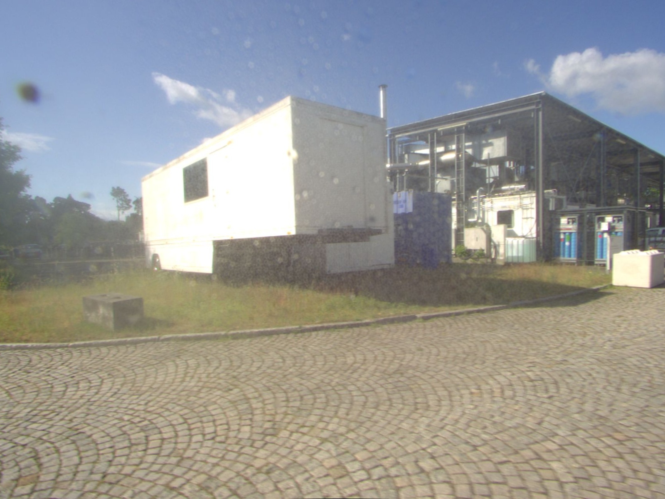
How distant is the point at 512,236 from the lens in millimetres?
18461

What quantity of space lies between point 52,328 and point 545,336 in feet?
24.6

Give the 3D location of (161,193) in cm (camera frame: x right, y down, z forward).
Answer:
(-572, -179, 1380)

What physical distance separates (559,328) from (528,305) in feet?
6.03

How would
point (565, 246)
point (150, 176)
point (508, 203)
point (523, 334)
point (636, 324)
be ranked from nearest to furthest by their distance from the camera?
point (523, 334) < point (636, 324) < point (150, 176) < point (565, 246) < point (508, 203)

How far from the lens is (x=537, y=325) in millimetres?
6424

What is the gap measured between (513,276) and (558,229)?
7901 millimetres

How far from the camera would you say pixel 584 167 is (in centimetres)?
2711

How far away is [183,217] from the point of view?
12.2m

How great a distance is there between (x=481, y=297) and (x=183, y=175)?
8886mm

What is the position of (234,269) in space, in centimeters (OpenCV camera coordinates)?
(-273, 54, 1139)

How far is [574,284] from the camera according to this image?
10322 mm

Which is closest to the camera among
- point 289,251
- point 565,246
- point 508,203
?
point 289,251

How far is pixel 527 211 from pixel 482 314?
40.6 ft

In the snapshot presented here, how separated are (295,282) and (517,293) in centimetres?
536

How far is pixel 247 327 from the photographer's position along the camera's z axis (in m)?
6.48

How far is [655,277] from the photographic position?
33.2ft

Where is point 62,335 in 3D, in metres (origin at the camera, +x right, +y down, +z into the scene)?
(-4.12, 1.27, 6.26)

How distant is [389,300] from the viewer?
7.90m

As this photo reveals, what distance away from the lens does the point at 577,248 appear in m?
16.5

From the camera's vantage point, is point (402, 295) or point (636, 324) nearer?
point (636, 324)

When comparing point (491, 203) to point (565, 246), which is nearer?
point (565, 246)

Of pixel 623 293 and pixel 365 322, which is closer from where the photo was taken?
pixel 365 322
